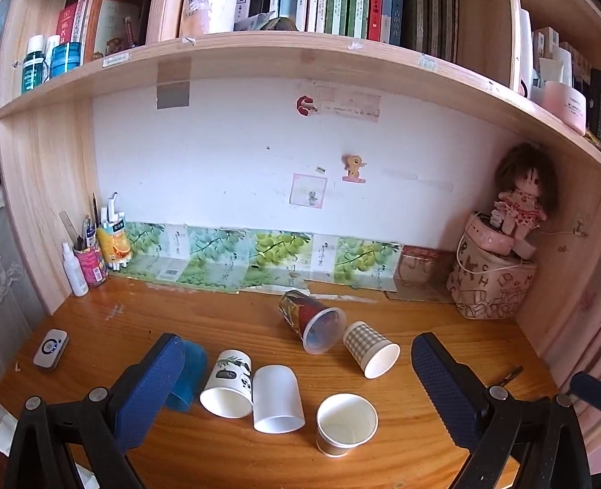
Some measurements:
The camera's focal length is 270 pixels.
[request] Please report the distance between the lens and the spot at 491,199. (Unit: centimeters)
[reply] 54.9
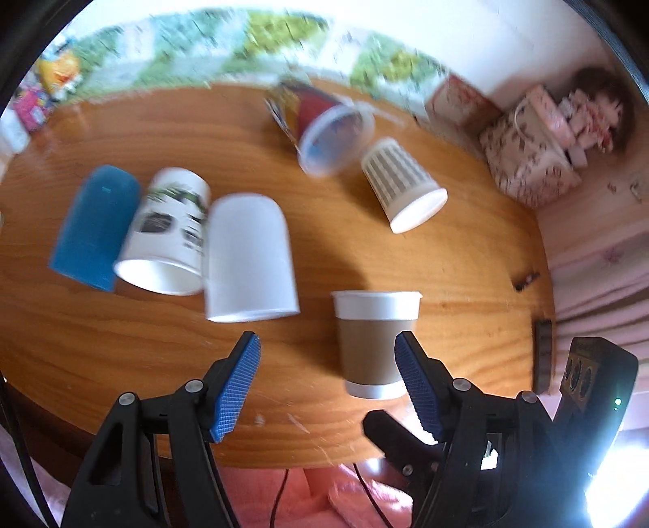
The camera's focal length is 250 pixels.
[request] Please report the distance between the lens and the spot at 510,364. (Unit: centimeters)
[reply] 29.0
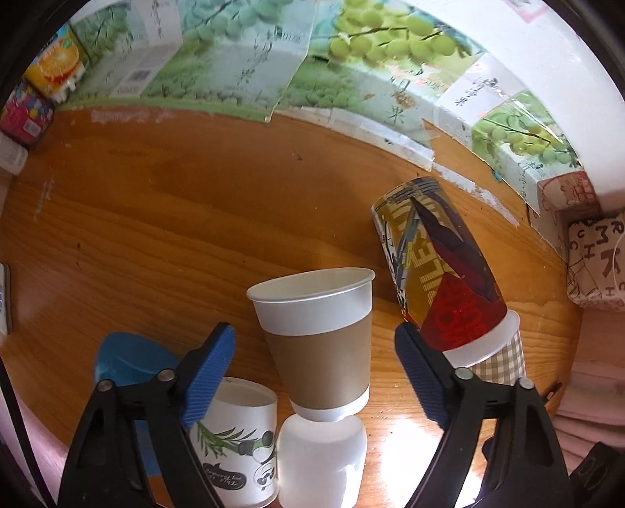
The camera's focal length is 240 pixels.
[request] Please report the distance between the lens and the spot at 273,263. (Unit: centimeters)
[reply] 16.8
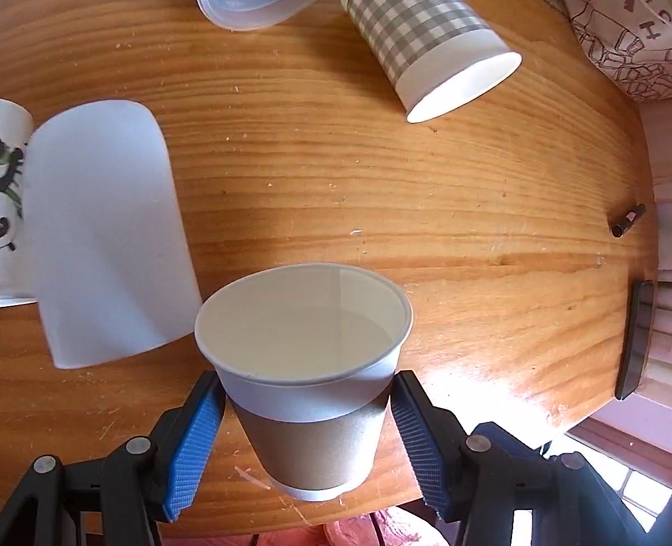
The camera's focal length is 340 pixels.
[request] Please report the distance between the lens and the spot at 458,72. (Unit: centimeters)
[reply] 11.7
